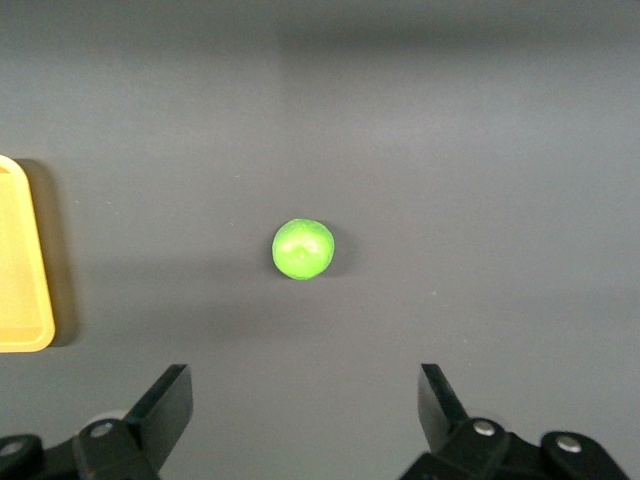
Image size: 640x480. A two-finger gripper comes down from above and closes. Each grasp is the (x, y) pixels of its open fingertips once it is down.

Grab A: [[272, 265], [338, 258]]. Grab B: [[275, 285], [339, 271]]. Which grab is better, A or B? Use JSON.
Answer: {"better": "A", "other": "slips"}

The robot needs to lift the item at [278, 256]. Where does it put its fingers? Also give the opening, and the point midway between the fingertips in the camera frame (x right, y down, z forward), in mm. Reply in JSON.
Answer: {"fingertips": [[268, 239], [337, 257]], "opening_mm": 90, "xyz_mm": [-24, 9, 489]}

